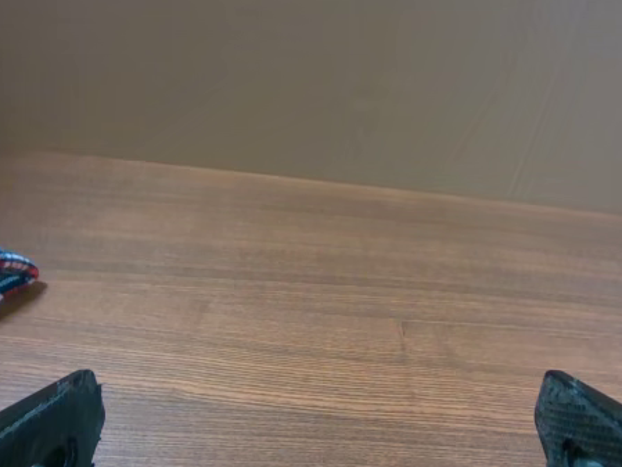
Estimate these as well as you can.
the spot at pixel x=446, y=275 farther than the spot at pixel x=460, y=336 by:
8 centimetres.
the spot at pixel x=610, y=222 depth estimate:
60 centimetres.
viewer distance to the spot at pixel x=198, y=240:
46 centimetres.
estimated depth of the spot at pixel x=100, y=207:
50 centimetres.
